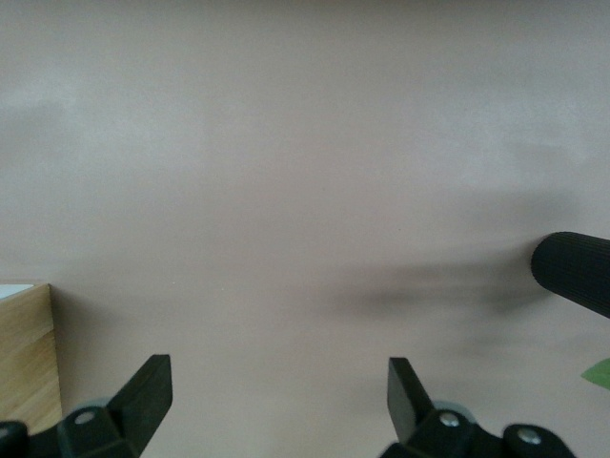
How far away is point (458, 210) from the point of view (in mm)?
560

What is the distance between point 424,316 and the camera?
0.585 m

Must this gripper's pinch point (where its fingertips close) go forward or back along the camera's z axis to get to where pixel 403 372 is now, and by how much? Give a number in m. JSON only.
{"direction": "back", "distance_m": 0.027}

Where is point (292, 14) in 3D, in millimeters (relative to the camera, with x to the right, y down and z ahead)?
(-21, -304, 516)

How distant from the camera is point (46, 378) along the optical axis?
22.26 inches

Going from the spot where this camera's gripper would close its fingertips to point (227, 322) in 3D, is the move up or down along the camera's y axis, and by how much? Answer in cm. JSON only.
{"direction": "down", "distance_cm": 8.6}

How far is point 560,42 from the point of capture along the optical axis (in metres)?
0.525

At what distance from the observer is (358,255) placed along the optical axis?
1.867 feet

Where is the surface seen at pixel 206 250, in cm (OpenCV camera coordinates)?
(-15.5, 3.0, 56.5)

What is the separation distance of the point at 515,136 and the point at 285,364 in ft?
1.635

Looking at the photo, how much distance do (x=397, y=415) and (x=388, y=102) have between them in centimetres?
48.4

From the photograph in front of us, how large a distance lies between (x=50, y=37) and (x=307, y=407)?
0.678m

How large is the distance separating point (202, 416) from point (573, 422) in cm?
62.2

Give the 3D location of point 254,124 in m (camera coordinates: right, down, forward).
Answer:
(-0.076, -0.155, 0.537)

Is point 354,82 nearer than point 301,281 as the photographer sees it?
Yes

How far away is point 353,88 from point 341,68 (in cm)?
3.2

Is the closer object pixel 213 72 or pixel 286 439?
pixel 213 72

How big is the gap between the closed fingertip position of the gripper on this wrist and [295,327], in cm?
43.3

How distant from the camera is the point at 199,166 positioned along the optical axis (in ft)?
1.790

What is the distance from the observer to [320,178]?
55.1 centimetres

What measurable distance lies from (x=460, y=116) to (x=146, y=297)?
1.807ft

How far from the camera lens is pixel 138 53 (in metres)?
0.521

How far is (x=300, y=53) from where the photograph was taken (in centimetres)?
52.4

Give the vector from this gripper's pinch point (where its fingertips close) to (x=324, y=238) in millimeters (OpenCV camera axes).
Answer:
(37, -49, 401)
